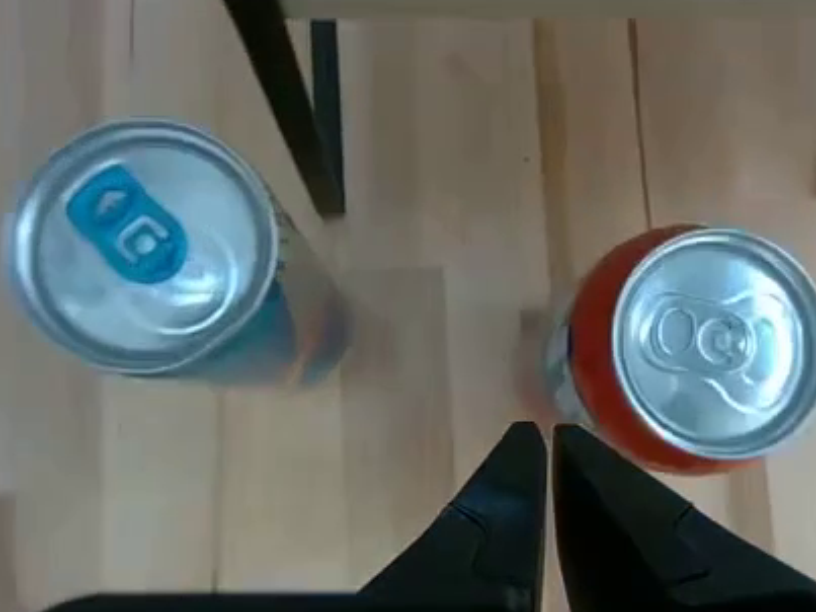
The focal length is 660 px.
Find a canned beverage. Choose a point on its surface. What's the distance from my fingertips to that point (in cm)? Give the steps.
Where the fingertips would meet: pixel (560, 456), depth ≈ 10.9 cm
Canned beverage: pixel (689, 343), depth ≈ 15.5 cm
Ahead = object depth - fingertip depth = 15.5 - 10.9 = 4.6 cm
Right of the fingertips ≈ 3.5 cm
Down from the fingertips ≈ -1.9 cm
Distance = √(ahead² + right² + down²) = √(4.6² + 3.5² + (-1.9)²) = 6.1 cm
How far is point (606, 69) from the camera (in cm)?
29.1
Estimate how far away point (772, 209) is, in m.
0.293
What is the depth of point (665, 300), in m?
0.157
